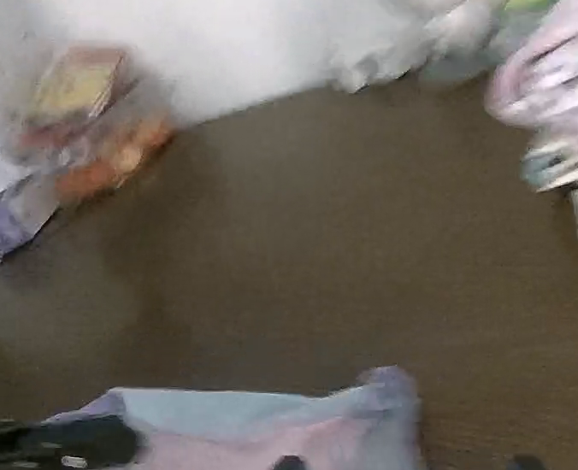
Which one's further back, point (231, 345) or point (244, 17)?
point (244, 17)

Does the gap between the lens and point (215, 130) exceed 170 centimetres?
No.

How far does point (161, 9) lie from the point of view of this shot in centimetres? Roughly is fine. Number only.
74

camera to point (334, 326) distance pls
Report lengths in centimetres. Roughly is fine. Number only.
34

